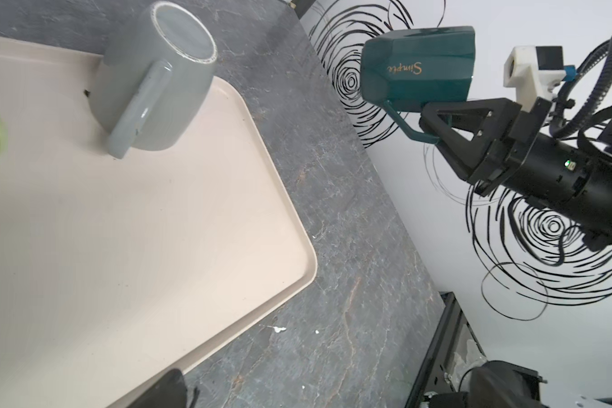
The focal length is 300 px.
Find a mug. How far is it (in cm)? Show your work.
Location: (157, 68)
Edges: (109, 153), (190, 13)
Span in the image = sqrt((190 - 109)**2 + (153 - 13)**2) = 162 px
Actual span ~ 12.4 cm
Depth = focal length * actual span / span in the image = 300 * 12.4 / 162 = 23.0 cm
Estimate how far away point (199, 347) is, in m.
0.252
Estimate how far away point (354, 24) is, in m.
0.691
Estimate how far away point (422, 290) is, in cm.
59.2
